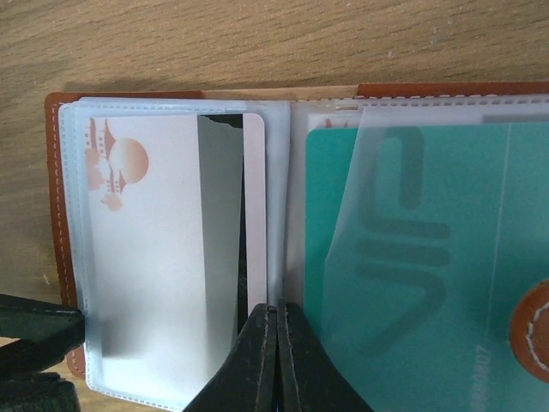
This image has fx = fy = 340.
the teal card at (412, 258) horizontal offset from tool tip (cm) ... 3 to the right
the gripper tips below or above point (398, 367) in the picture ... above
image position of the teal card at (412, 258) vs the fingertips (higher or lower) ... higher
